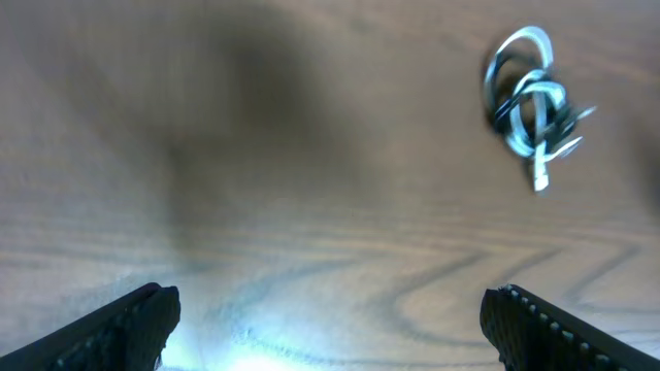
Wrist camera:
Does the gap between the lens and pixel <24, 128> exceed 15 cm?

Yes

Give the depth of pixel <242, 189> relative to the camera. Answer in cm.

Its depth is about 22.8 cm.

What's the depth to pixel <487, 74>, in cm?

The camera is 30.4 cm from pixel <487, 74>.

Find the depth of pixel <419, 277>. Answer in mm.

It's about 261 mm away.

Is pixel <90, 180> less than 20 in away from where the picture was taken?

Yes

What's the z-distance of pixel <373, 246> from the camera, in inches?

Around 9.9 in.

